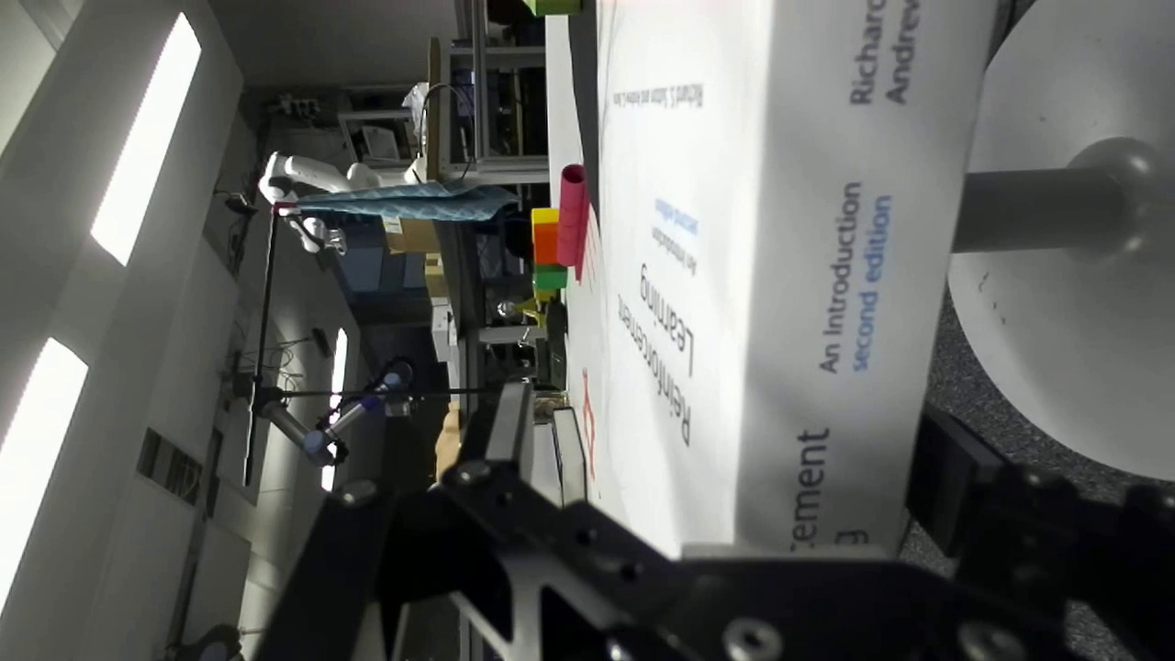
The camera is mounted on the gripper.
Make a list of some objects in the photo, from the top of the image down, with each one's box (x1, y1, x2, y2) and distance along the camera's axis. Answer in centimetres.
white round pedestal base: [949, 0, 1175, 479], 80.7 cm
pink cylinder: [556, 164, 588, 279], 64.5 cm
cardboard box: [383, 217, 441, 253], 349.1 cm
orange block: [532, 223, 558, 264], 91.6 cm
cardboard box: [424, 252, 448, 297], 344.7 cm
green block: [532, 264, 567, 291], 98.6 cm

